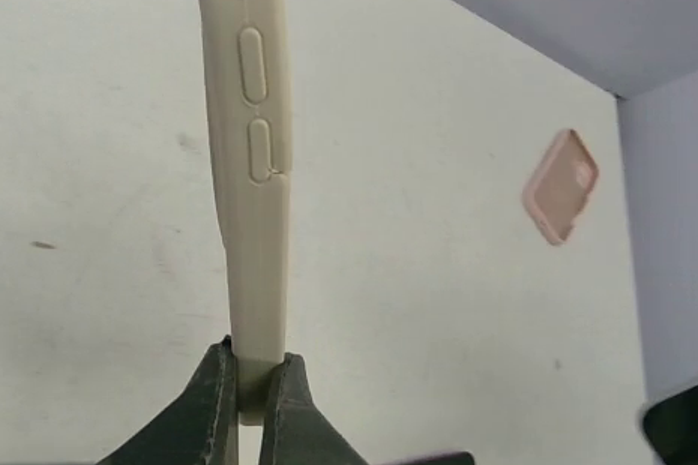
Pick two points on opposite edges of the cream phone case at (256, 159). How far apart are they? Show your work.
Physical size ≈ 1.3 cm
Edge pixels: (212, 164), (290, 156)
Apparent size = sqrt((290 - 212)^2 + (164 - 156)^2) = 78 px
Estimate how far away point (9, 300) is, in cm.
34.4
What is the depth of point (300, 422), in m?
0.096
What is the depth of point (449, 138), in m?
0.588
